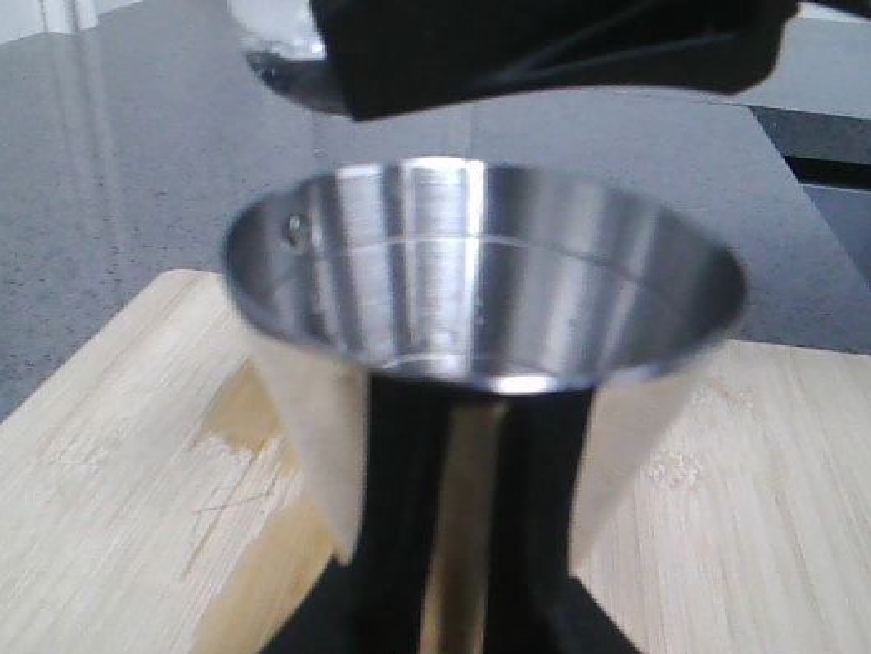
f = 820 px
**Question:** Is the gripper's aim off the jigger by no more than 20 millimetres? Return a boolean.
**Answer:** false

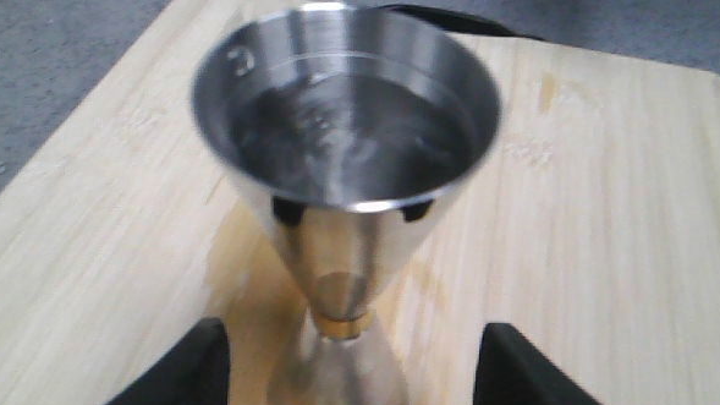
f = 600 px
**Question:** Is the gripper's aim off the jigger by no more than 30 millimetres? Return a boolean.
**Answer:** false

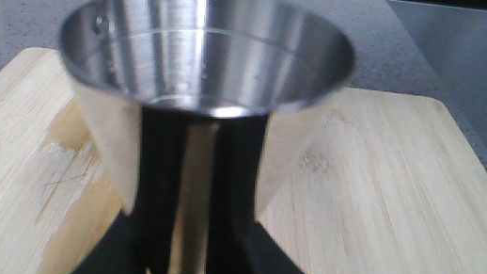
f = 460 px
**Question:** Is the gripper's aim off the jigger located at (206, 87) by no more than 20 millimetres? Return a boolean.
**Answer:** false

